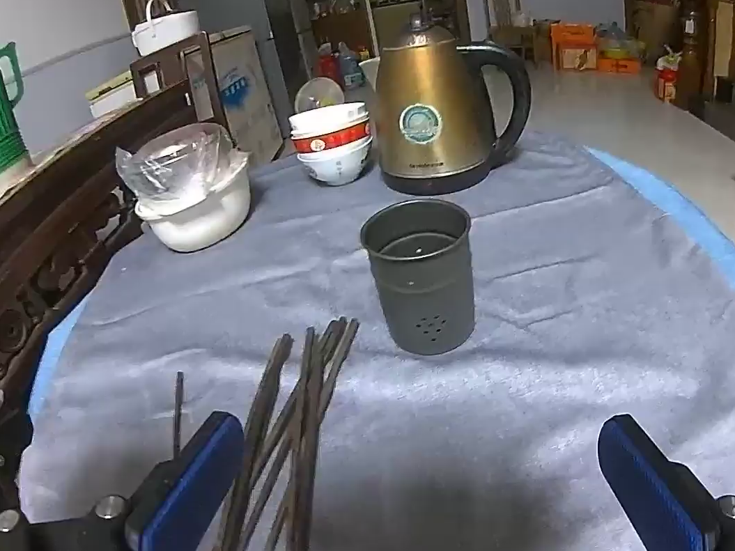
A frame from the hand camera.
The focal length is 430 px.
If the robot picked up the cup and set it down at the plastic-covered white bowl at (192, 228), would the object move farther from the camera or closer to the camera?
farther
Looking at this image, is the cup too wide for a gripper whose fingers open to 0.1 meters? Yes or no?
no
In the image, going from the plastic bag at (176, 168) to the cup, is the direction up or down?
down
From the viewpoint of the camera, is the brass kettle to the right or left of the plastic bag at (176, 168)?
right
The plastic bag at (176, 168) is fixed in place; which horizontal direction should the cup be shifted to reach it?
left
